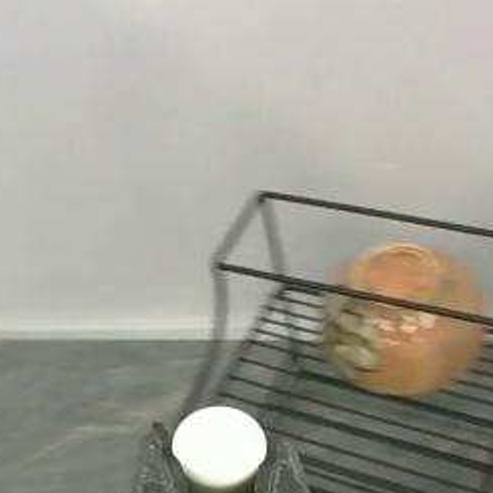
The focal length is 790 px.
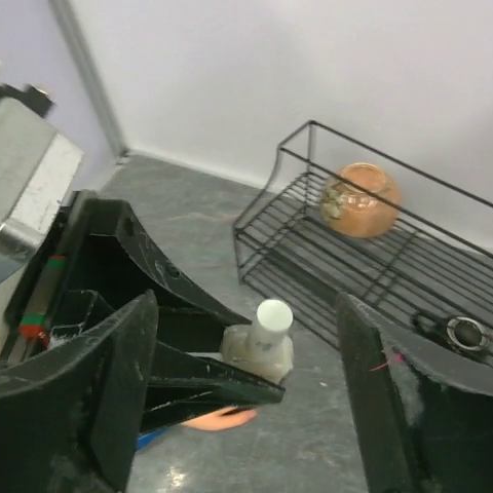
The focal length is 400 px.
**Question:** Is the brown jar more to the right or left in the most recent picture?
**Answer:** right

